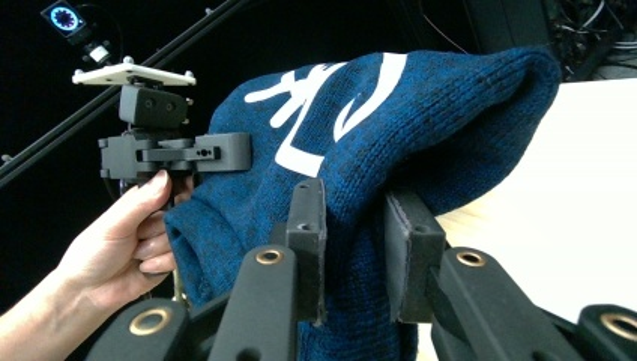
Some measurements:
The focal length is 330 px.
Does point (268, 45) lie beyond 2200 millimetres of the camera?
no

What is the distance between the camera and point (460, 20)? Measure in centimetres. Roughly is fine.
125 centimetres

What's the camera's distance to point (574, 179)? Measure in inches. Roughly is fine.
12 inches

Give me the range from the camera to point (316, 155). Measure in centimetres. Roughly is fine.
13 centimetres

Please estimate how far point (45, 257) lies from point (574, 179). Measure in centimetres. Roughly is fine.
130 centimetres

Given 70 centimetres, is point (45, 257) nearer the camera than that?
no

